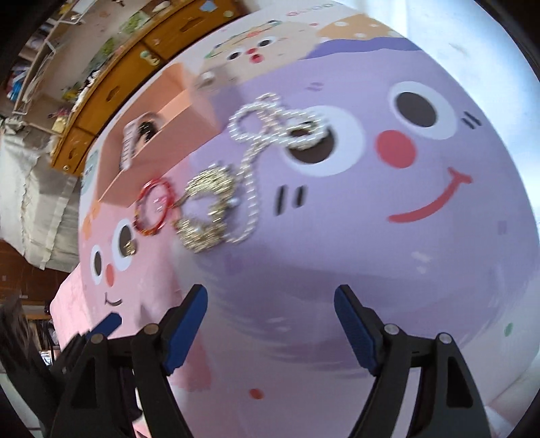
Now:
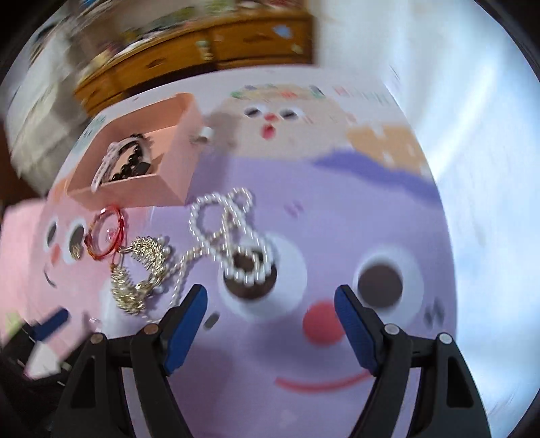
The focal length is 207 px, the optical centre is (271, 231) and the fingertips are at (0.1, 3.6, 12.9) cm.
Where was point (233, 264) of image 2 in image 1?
[294, 137]
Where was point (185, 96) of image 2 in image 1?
[172, 67]
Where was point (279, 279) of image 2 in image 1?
[338, 130]
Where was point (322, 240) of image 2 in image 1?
[351, 94]
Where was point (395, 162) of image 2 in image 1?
[367, 35]
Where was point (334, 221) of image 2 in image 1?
[351, 81]
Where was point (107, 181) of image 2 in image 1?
[137, 153]
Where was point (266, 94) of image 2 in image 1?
[235, 42]
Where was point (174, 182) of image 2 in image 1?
[204, 113]
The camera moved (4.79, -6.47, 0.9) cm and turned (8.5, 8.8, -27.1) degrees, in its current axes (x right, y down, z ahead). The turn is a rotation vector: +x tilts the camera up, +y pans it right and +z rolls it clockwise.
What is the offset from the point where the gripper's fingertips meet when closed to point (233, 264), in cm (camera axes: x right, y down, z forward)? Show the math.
In image 1: (294, 137)
Lens distortion: small
Corrected for the turn = (294, 137) rotated by (-8.5, -8.8, 27.1) degrees = (294, 184)
Parallax in y = 184 - 264 = -80 px
Pixels from centre = 184 - 231 = -47 px
Depth = (focal length · move down - pixels from centre · move ahead) / parallax = (207 · (-6.47) - (-47) · 0.9) / (-80) = (-1339.29 - (-42.3)) / (-80) = -1296.99 / (-80) = 16.2 cm
Right of the camera = (x - centre x) · depth / focal length = (233 - 271) · 16.2 / 207 = -3.0 cm
Down from the camera = (y - centre y) · depth / focal length = (264 - 231) · 16.2 / 207 = 2.6 cm
From the fingertips = (right, down, depth) - fingertips = (-3.0, 2.6, 16.2) - (0.1, 3.6, 12.9) = (-3.1, -1.0, 3.3) cm
Between the fingers? no
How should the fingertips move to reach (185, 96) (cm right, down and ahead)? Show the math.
In image 1: (172, 67)
Lens distortion: too large to triangulate
Estimated depth ≈ 18.7 cm
Right of the camera ≈ -9.9 cm
Down from the camera ≈ -15.8 cm
From the fingertips = (right, down, depth) - fingertips = (-9.9, -15.8, 18.7) - (0.1, 3.6, 12.9) = (-10.0, -19.4, 5.8) cm
Between the fingers? no
